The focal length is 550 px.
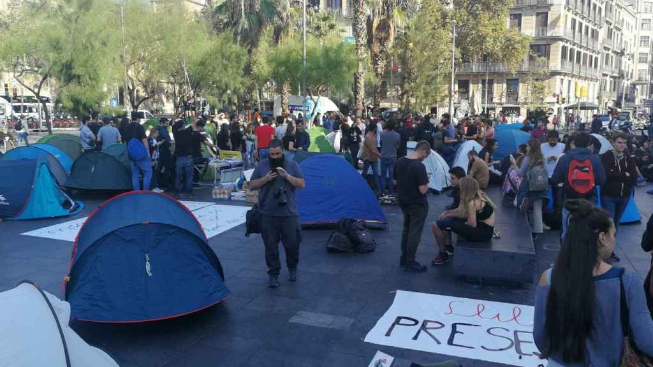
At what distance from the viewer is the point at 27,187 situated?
34.2 ft

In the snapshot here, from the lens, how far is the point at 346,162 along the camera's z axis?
974cm

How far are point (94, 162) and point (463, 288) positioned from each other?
9.05 metres

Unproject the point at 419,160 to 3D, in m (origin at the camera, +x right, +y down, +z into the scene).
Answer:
(1.20, -0.30, 7.03)

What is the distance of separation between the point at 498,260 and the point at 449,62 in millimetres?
34499

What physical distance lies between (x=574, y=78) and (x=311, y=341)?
53924mm

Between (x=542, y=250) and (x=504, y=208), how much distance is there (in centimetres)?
113

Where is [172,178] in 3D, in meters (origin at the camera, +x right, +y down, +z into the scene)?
(-3.83, -0.12, 13.61)

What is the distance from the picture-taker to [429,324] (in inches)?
220

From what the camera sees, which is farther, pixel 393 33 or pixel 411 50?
pixel 411 50

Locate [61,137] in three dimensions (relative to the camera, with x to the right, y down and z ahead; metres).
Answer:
(-7.20, -1.26, 14.87)

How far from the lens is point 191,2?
184 ft

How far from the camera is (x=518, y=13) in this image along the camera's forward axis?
48.2m

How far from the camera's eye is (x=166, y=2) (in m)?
37.2

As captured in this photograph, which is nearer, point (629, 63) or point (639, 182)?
point (639, 182)

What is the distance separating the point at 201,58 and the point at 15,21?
15099 millimetres

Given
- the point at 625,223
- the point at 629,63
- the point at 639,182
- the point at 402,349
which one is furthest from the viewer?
the point at 629,63

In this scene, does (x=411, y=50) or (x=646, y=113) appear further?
(x=646, y=113)

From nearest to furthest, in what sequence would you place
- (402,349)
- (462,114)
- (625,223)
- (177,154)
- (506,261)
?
(402,349)
(506,261)
(625,223)
(177,154)
(462,114)

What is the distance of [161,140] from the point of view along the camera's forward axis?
1409cm

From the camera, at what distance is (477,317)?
5.77 meters

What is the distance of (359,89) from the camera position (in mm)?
27484

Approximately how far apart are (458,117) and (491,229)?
34.2m
